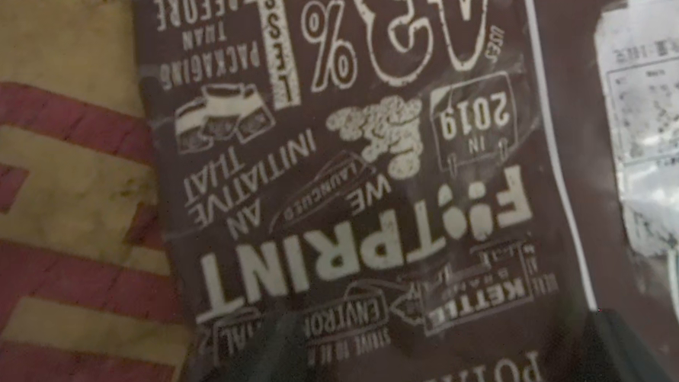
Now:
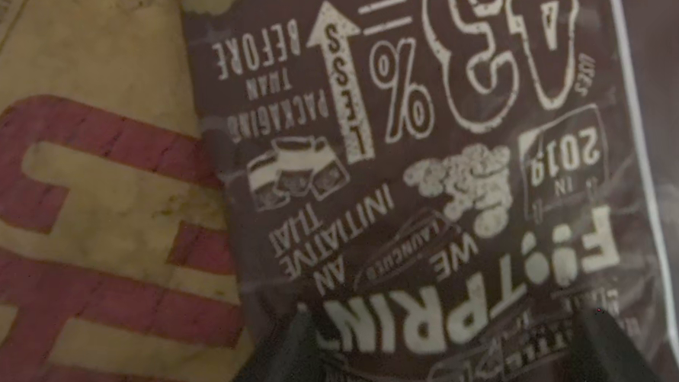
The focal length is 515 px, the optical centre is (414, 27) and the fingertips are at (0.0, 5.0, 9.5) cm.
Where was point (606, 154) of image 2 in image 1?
[515, 117]
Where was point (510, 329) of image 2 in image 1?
[431, 280]
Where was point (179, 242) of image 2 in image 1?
[137, 222]
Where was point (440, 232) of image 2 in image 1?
[357, 172]
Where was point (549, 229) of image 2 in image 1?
[464, 184]
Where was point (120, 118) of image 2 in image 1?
[81, 104]
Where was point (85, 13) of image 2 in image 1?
[50, 8]
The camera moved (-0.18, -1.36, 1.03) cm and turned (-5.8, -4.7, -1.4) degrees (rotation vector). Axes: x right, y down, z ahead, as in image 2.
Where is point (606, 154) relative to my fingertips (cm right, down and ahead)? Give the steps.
In image 1: (515, 117)
Lens distortion: small
With the camera's turn undone = (515, 117) rotated by (5.8, 4.7, 1.4) degrees = (556, 68)
Disparity in y = 68 - 154 = -86 px
Pixels from centre = 68 - 27 = 41 px
Depth = (focal length * move down - pixels from centre * move ahead) / disparity = (515 * (-1.36) - 41 * 1.03) / (-86) = (-700.4 - 42.23) / (-86) = -742.63 / (-86) = 8.6 cm
Right of the camera = (x - centre x) * depth / focal length = (606 - 414) * 8.6 / 515 = 3.2 cm
Down from the camera = (y - centre y) * depth / focal length = (154 - 27) * 8.6 / 515 = 2.1 cm
From the fingertips = (right, down, depth) - fingertips = (3.2, 2.1, 8.6) - (0.0, 5.0, 9.5) = (3.2, -2.9, -0.9) cm
Between the fingers? no
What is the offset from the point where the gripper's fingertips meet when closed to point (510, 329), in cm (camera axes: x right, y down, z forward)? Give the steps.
In image 1: (431, 280)
Lens distortion: small
With the camera's turn undone = (431, 280) rotated by (5.8, 4.7, 1.4) degrees = (467, 220)
Disparity in y = 220 - 329 = -109 px
Pixels from centre = 220 - 27 = 193 px
Depth = (focal length * move down - pixels from centre * move ahead) / disparity = (515 * (-1.36) - 193 * 1.03) / (-109) = (-700.4 - 198.79) / (-109) = -899.19 / (-109) = 8.2 cm
Right of the camera ~ 1.5 cm
Down from the camera ~ 4.5 cm
From the fingertips = (right, down, depth) - fingertips = (1.5, 4.5, 8.2) - (0.0, 5.0, 9.5) = (1.5, -0.5, -1.3) cm
Between the fingers? maybe
